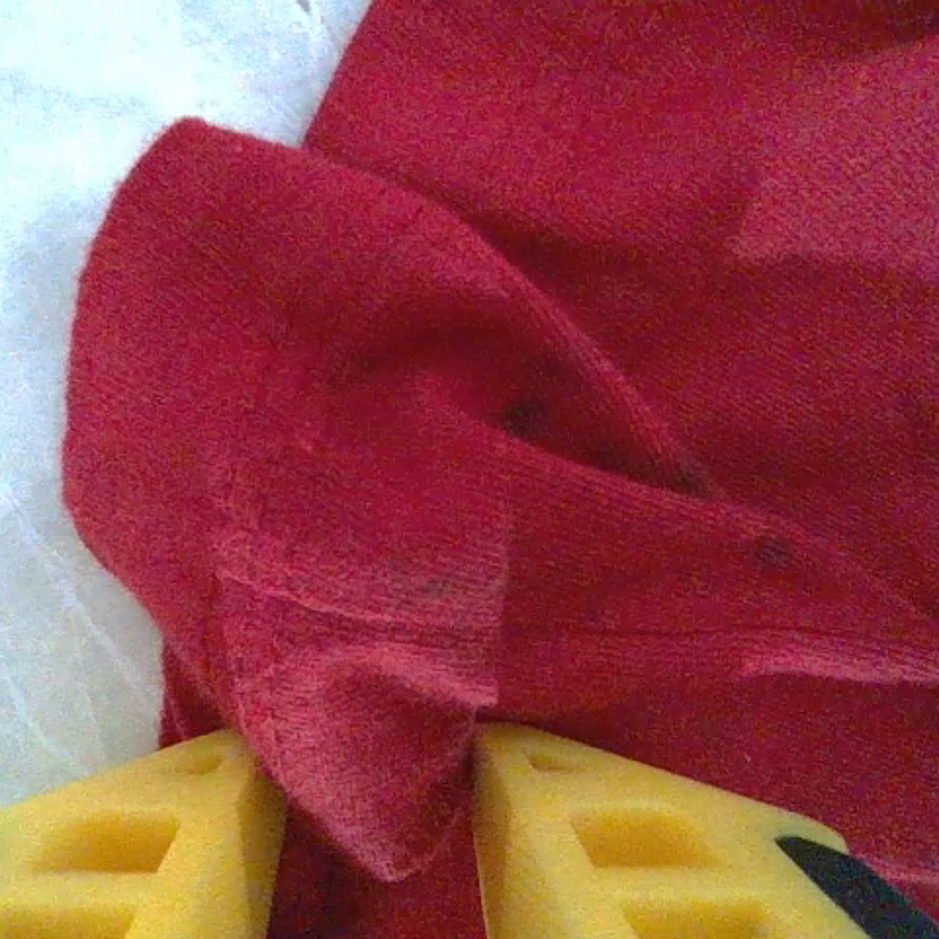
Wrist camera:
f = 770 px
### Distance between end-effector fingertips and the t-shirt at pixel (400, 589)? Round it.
approximately 3 centimeters

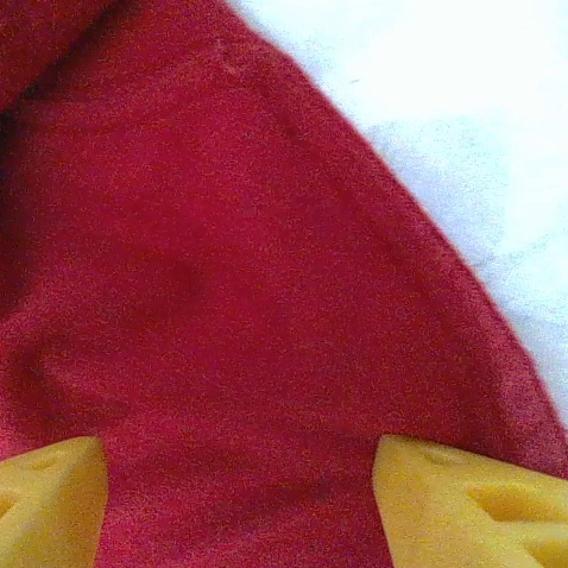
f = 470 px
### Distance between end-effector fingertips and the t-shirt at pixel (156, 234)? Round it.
approximately 5 centimeters

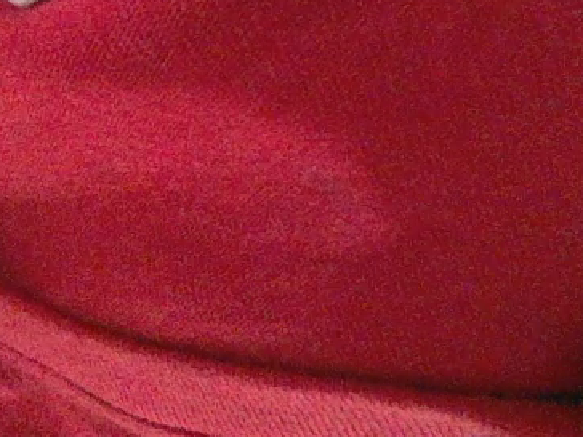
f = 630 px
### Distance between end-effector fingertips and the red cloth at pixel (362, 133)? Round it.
approximately 4 centimeters

